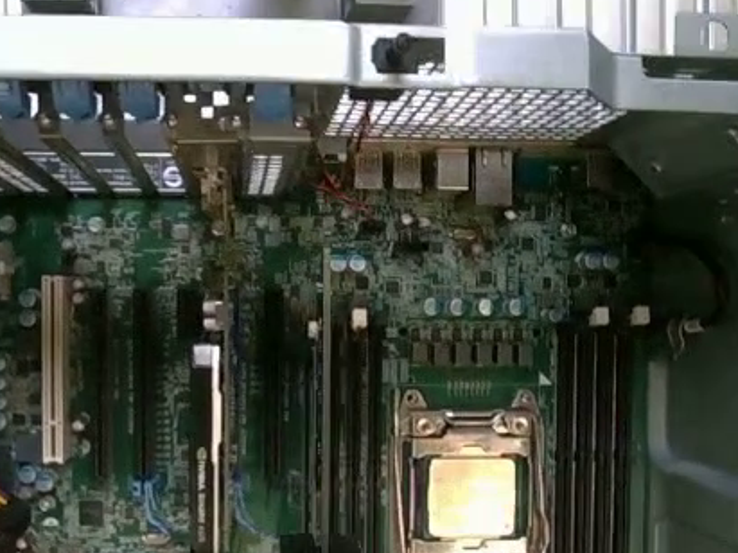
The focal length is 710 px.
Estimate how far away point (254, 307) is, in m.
0.340
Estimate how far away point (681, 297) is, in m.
0.324
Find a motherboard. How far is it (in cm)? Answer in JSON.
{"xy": [316, 359], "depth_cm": 33.5}
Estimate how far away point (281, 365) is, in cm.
34.1
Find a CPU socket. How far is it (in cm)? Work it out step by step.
Location: (469, 467)
Edge pixels: (399, 489), (544, 489)
Apparent span = 544 - 399 = 145 px
Real span ≈ 7.2 cm
Distance = focal length · real span / apparent span = 710 · 7.2 / 145 = 35.3 cm
